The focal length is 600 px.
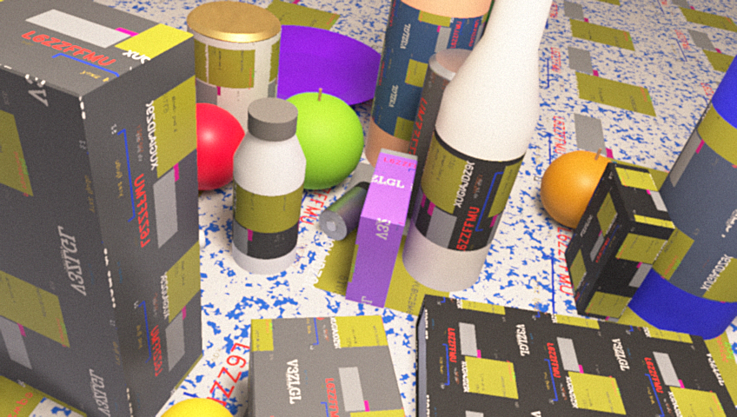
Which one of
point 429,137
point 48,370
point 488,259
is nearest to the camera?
point 48,370

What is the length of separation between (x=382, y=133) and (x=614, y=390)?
0.893 feet

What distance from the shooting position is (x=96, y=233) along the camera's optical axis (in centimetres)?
22.5

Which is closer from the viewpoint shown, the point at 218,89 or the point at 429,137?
the point at 429,137

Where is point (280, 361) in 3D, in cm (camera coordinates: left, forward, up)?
(4.3, 29.2, -7.4)

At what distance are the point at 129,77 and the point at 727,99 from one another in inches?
13.23

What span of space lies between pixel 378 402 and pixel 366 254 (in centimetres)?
11.9

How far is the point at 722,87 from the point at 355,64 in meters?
0.396

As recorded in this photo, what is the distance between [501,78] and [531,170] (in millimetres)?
255

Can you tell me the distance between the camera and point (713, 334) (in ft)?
1.424

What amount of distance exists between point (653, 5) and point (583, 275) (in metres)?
0.824

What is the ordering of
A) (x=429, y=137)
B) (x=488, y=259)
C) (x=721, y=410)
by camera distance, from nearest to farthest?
(x=721, y=410) < (x=429, y=137) < (x=488, y=259)

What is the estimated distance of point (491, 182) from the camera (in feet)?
1.227

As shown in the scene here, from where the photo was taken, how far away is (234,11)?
0.489 metres

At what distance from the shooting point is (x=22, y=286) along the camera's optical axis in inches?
10.53

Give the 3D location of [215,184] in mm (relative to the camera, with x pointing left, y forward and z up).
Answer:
(117, 459, 18)

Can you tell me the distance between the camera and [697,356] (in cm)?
37.9

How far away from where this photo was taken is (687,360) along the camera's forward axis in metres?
0.375

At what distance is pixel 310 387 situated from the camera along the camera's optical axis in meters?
0.284

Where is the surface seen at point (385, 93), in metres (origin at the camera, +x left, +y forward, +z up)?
(-0.014, 0.499, 0.095)

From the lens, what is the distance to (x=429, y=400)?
0.324 metres

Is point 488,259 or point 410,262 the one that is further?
point 488,259
